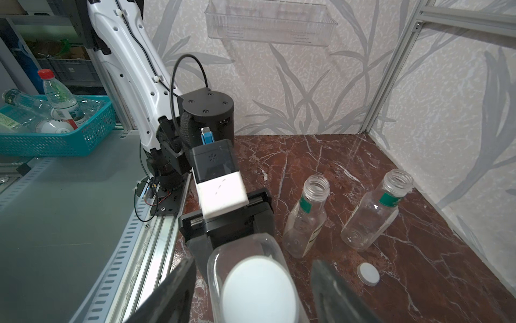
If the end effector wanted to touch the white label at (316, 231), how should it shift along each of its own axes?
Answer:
right by 11.8 cm, down by 17.1 cm, forward by 18.9 cm
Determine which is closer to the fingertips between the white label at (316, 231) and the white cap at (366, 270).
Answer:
white label
